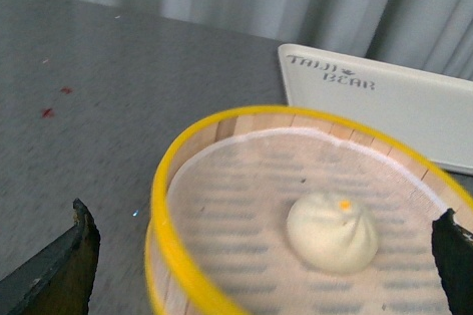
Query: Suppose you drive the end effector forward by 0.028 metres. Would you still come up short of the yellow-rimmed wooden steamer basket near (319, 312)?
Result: Yes
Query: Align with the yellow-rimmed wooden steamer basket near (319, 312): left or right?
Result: Right
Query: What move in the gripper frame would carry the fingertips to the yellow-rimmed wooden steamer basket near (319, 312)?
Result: Right: 0.042 metres, down: 0.116 metres, forward: 0.066 metres
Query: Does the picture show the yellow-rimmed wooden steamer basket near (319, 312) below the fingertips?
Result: Yes
